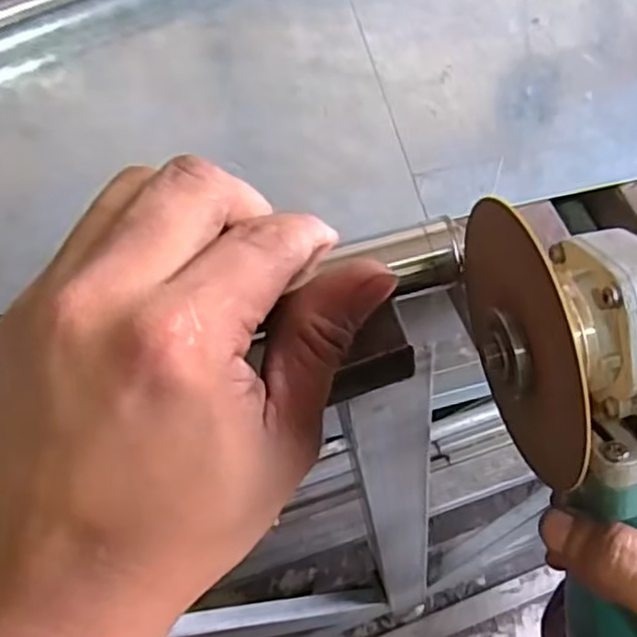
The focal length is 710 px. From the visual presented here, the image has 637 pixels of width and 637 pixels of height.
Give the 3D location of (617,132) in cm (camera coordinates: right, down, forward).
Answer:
(12.9, -7.8, 29.8)

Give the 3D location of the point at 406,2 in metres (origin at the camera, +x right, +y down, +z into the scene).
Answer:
(0.045, -0.145, 0.356)

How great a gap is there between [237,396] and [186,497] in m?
0.031

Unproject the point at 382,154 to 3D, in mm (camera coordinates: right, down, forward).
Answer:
(29, -65, 306)

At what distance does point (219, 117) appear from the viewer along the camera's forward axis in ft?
1.069

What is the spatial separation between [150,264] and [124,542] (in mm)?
77

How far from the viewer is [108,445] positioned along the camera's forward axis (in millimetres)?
197

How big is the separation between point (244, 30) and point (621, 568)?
0.926 feet

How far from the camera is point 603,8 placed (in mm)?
339

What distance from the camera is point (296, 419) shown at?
0.226 m

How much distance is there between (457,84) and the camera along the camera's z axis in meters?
0.322

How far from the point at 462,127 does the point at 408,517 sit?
358mm

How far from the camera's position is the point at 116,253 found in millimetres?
209

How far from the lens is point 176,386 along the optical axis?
7.66 inches

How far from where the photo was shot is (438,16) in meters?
0.348

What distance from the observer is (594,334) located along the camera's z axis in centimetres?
19.6
